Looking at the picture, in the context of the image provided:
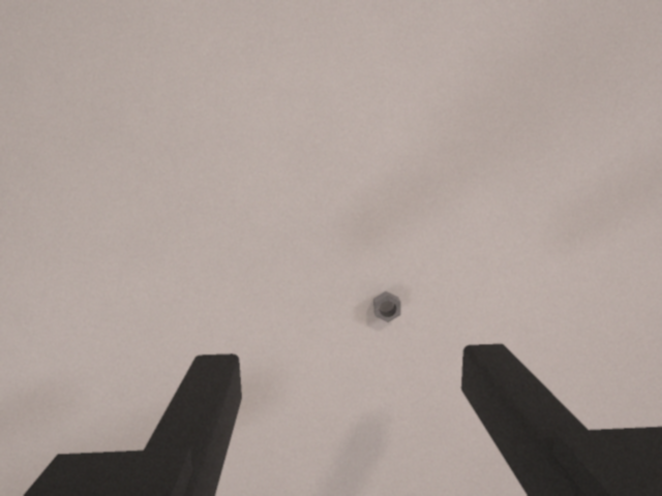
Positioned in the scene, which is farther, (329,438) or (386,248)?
(329,438)

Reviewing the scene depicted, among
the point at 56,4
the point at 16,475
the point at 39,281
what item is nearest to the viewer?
the point at 56,4

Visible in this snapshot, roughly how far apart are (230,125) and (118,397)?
11.7cm

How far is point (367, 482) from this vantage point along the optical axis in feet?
0.626

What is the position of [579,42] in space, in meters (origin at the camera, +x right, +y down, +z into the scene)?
(0.084, -0.070, 0.149)

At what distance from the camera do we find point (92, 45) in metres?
0.144

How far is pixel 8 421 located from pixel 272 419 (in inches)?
4.19

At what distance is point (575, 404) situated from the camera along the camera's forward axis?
184 millimetres

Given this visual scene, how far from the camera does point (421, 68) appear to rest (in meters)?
0.149

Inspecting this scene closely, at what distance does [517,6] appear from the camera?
0.145 metres

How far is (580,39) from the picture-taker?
0.148m

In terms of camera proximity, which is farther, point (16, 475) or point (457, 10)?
point (16, 475)

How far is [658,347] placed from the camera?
0.179m

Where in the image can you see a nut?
(390, 313)

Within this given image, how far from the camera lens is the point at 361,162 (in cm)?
15.6

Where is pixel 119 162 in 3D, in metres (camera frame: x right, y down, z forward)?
(-0.074, -0.030, 0.154)

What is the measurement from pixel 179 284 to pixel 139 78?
0.241ft

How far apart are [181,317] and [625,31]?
7.37 inches
